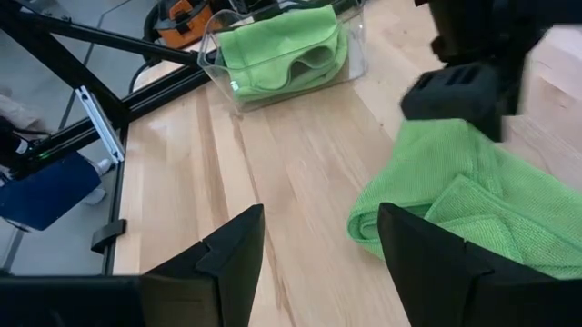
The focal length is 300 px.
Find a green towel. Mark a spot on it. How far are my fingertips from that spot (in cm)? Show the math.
Where the fingertips would meet: pixel (321, 215), depth ≈ 10.9 cm
Green towel: pixel (285, 50), depth ≈ 44.9 cm
Forward = object depth - fingertip depth = 44.9 - 10.9 = 34.0 cm
Right of the fingertips ≈ -2.1 cm
Down from the fingertips ≈ -19.4 cm
Distance = √(forward² + right² + down²) = √(34.0² + (-2.1)² + (-19.4)²) = 39.2 cm
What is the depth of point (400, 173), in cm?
30.9
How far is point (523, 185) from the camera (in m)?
0.29
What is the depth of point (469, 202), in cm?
27.8
